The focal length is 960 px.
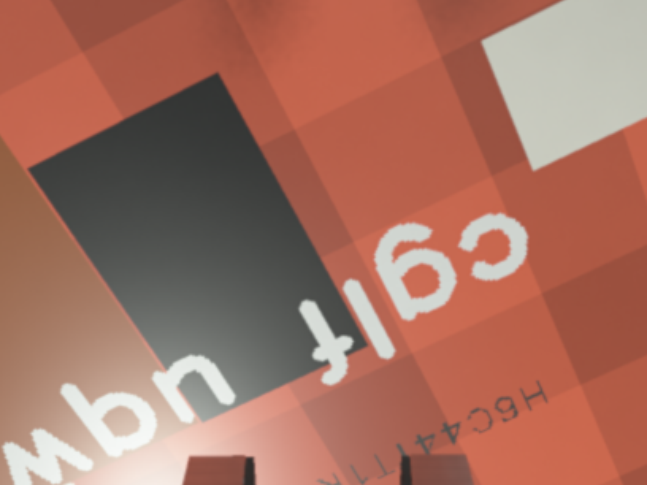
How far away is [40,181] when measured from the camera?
0.159 m

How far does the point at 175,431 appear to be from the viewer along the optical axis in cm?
18.4

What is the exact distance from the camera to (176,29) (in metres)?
0.151

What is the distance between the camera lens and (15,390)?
0.577 ft

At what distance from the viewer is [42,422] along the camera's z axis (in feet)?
0.589

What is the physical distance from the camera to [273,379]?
18.1 cm

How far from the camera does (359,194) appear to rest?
16.6cm

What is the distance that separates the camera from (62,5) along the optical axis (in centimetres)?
14.7

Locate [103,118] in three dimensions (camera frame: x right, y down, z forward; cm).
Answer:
(-3.5, -2.0, 15.5)

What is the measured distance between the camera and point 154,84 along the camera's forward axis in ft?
0.505
